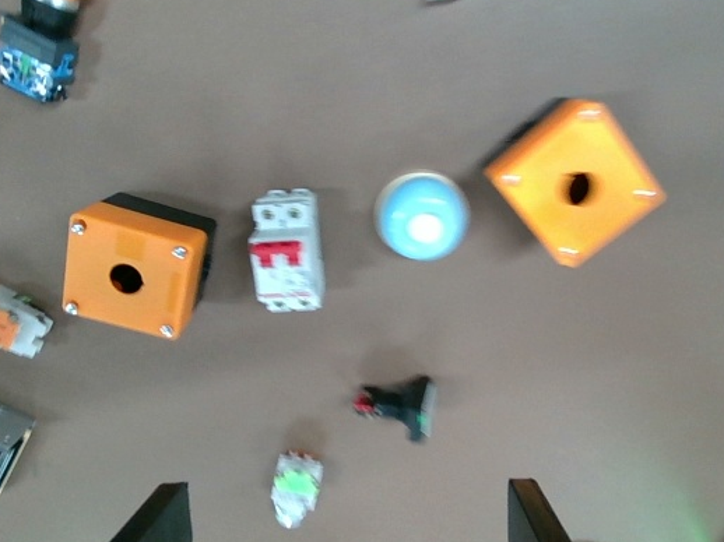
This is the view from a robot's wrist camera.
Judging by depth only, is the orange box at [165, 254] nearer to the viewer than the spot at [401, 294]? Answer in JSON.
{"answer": true}
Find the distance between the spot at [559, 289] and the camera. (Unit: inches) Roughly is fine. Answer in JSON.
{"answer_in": 17}
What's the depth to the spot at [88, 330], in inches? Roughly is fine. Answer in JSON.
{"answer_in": 18}
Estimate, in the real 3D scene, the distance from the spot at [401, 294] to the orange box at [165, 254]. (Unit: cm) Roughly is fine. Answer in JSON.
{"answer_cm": 18}
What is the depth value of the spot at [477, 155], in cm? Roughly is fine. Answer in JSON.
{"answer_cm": 39}
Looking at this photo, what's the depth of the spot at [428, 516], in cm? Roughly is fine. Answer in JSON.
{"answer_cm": 51}
